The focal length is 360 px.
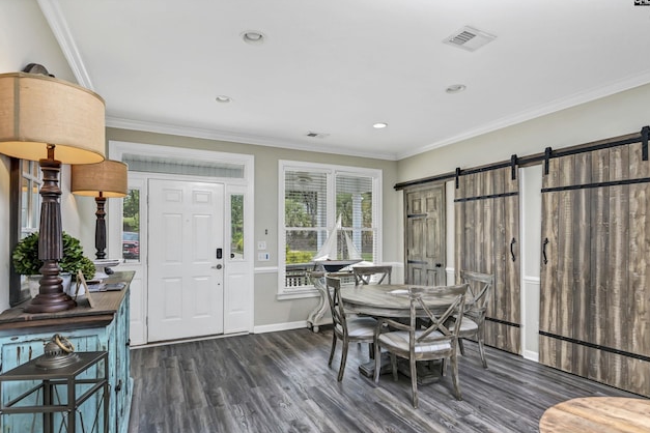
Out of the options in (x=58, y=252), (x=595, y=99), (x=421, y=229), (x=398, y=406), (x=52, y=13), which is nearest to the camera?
(x=58, y=252)

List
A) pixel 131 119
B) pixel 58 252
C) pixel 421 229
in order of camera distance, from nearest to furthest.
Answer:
pixel 58 252 < pixel 131 119 < pixel 421 229

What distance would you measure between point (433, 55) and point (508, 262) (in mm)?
2518

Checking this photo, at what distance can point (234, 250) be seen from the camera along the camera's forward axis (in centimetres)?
484

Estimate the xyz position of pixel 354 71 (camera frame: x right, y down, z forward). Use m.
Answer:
(0.24, -1.18, 2.95)

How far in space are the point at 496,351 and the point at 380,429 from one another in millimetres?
2207

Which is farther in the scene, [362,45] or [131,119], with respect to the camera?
[131,119]

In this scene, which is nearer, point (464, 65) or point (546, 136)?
point (464, 65)

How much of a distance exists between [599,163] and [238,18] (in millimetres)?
3266

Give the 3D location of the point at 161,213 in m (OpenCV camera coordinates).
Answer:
(-2.02, -0.03, 4.43)

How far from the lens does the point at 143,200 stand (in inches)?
171

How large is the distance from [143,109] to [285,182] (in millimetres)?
2070

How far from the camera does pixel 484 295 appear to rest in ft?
12.4

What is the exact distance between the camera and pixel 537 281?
12.6 feet

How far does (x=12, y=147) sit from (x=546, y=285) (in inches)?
169

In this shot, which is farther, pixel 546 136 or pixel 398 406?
pixel 546 136

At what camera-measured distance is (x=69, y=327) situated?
4.92 ft

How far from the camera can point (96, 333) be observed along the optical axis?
1.57 m

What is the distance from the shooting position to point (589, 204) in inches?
131

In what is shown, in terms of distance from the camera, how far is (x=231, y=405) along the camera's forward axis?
2.87m

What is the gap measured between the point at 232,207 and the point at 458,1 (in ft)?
11.8

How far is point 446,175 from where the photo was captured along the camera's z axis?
4995 millimetres

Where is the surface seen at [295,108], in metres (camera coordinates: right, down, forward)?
(-0.31, -1.14, 3.81)
